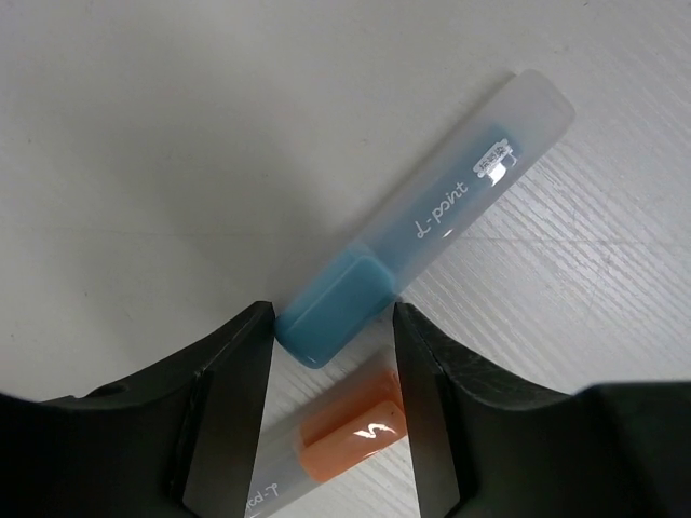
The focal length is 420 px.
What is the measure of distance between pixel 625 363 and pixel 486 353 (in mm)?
50

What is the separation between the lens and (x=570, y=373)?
5.94 inches

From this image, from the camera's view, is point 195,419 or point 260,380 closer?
point 195,419

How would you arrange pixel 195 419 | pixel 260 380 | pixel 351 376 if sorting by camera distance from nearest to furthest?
pixel 195 419 < pixel 260 380 < pixel 351 376

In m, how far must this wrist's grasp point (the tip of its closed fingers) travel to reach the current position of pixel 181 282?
0.055

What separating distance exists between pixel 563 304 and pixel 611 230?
29mm

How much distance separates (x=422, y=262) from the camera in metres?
0.143

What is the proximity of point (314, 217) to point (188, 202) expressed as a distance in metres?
0.044

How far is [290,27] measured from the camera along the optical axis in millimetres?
133

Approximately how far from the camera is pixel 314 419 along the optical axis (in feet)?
0.497

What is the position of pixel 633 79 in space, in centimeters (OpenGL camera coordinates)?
(8.9, 5.8, -13.1)

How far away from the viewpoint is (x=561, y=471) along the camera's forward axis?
40 mm

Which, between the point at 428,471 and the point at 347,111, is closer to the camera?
the point at 428,471

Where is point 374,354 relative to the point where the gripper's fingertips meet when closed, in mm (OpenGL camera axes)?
(15, -16, -3)

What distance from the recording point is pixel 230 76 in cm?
13.7

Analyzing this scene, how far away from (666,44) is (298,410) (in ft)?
0.564

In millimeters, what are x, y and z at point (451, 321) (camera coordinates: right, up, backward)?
(36, -20, -149)

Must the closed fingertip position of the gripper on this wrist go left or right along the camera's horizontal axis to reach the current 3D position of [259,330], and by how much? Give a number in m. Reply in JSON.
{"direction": "left", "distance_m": 0.021}

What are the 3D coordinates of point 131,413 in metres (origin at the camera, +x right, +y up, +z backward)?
(-0.029, -0.020, -0.055)

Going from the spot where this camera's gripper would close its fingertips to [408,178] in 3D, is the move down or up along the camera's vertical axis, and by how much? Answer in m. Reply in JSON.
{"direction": "up", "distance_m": 0.045}

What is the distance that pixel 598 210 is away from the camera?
13.9 centimetres

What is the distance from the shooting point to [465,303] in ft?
0.485

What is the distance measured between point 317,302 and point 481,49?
3.74 inches

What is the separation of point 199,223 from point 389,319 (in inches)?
2.94

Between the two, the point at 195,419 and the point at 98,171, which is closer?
the point at 195,419

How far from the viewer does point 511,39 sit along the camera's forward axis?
0.130 meters

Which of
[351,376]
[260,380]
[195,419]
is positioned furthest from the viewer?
[351,376]
